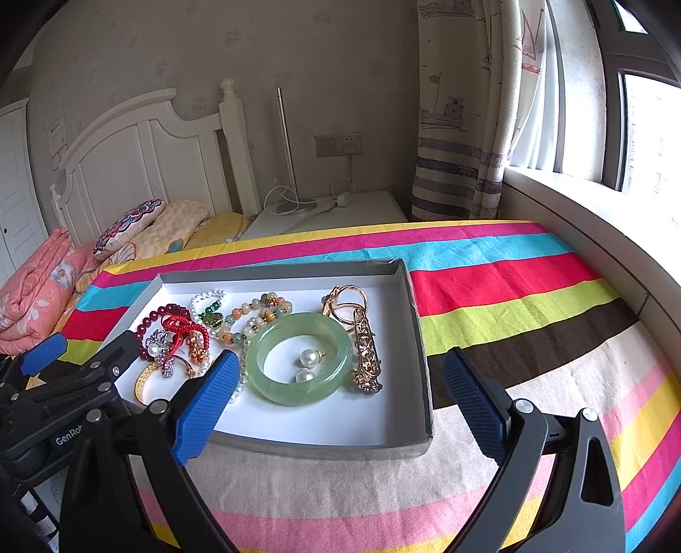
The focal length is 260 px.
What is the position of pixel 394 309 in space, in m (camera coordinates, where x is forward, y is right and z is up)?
(0.224, 0.046, -0.025)

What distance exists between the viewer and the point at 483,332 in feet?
0.637

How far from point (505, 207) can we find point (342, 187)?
66.1 cm

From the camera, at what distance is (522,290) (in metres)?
0.229

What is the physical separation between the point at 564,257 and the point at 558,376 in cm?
21.8

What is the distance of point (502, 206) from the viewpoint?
48.8cm

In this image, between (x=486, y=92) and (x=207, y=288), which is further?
(x=486, y=92)

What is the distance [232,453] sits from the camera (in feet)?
0.429

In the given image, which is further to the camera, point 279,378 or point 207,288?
point 207,288

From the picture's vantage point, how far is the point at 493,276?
255 millimetres

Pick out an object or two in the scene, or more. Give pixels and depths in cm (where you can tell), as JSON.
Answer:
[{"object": "green jade bangle", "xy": [300, 360]}, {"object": "multicolour bead bracelet", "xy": [256, 317]}, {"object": "shallow grey box", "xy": [419, 340], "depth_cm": 16.0}, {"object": "striped cloth", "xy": [532, 306], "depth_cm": 20.7}, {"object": "window sill", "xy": [596, 230]}]

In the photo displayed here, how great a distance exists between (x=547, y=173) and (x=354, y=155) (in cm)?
69.7

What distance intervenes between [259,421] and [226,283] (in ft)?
0.542

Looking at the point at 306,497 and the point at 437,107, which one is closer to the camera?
the point at 306,497

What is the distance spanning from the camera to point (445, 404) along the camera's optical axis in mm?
149

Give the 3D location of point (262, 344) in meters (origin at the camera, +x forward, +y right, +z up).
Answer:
(0.188, -0.060, -0.048)

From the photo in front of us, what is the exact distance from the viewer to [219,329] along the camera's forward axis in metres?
0.220

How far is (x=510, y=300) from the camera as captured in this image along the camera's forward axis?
0.220m
